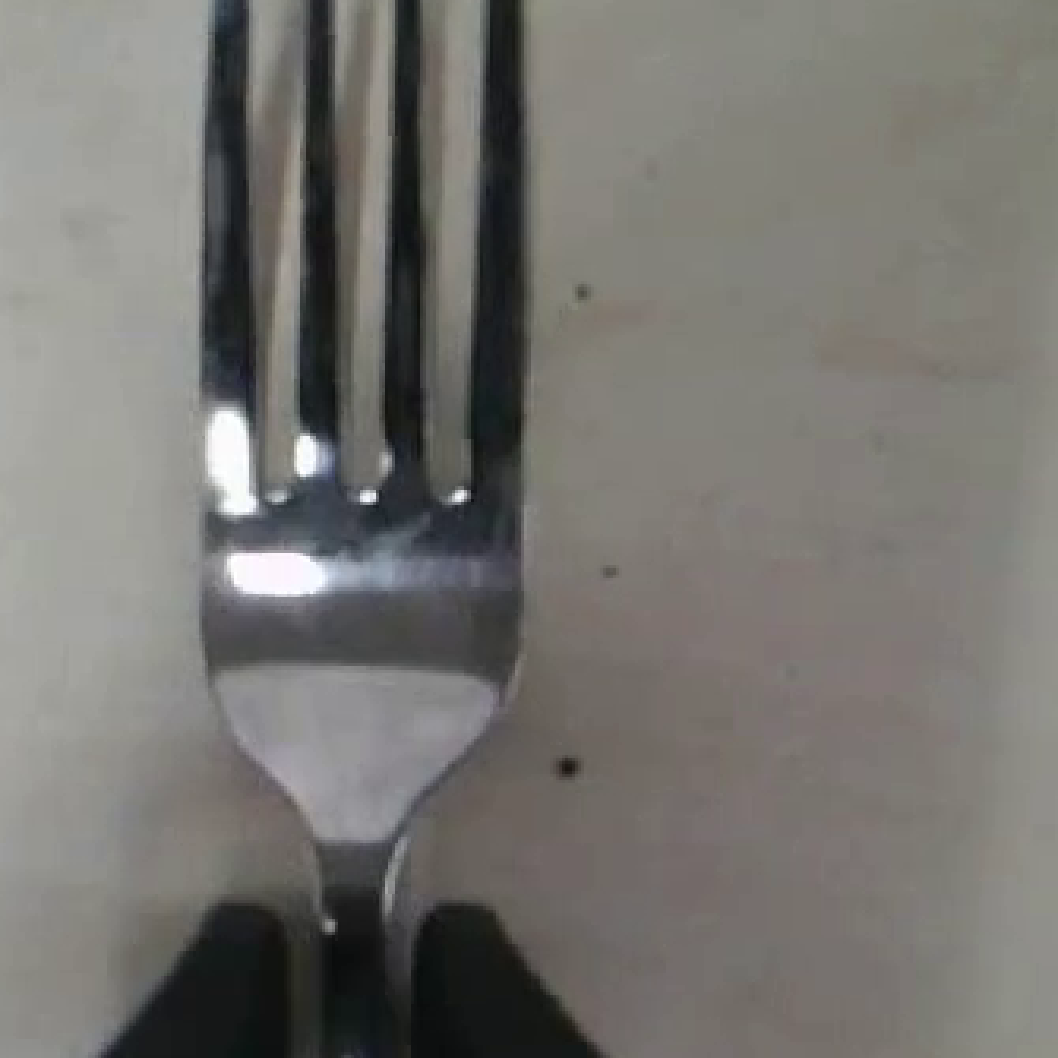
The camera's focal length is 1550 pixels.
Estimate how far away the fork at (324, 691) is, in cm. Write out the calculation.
Physical span ≈ 2.1 cm
Edges: (216, 691), (506, 691)
Apparent span = 506 - 216 = 290 px
Depth = focal length × physical span / apparent span = 1550 × 2.1 / 290 = 11.2 cm
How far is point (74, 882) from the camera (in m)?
0.127
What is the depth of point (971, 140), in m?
0.117
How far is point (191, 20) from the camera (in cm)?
12.0
